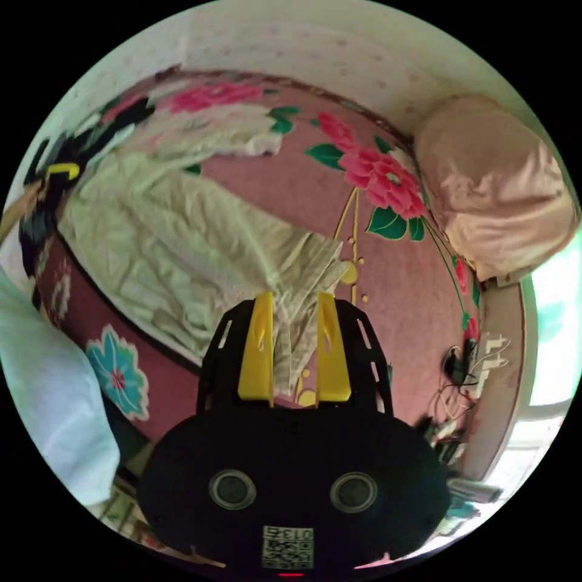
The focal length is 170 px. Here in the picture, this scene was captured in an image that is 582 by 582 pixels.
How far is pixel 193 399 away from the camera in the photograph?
0.768ft

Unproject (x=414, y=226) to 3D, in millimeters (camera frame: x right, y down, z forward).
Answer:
(425, -243, 477)

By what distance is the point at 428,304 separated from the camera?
1.342ft

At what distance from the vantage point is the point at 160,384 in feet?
0.735

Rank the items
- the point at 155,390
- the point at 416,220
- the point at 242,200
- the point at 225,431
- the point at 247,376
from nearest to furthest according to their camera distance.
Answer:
the point at 225,431 < the point at 247,376 < the point at 155,390 < the point at 242,200 < the point at 416,220

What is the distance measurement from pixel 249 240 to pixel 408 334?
1.391 feet

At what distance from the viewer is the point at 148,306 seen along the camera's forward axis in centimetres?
21.9

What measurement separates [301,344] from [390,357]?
0.735 ft

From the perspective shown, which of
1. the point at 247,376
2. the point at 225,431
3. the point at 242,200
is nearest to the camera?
the point at 225,431

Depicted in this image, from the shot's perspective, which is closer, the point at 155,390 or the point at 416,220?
the point at 155,390

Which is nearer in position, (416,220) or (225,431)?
(225,431)

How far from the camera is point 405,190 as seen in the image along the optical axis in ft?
1.718

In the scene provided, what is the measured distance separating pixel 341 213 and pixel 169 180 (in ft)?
1.429

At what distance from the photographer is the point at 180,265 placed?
248 millimetres

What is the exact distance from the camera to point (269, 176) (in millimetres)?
365

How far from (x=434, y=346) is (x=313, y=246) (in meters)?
0.451

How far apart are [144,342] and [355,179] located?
2.256 feet

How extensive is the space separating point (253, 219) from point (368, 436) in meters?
0.358

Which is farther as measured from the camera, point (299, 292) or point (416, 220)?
point (416, 220)

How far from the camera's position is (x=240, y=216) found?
12.25 inches

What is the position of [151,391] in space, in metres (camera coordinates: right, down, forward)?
(-0.254, 0.172, 0.215)

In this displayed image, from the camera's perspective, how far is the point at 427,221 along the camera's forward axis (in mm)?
512

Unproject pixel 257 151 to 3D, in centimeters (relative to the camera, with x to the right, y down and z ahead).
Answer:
(-9.5, -39.4, 36.2)
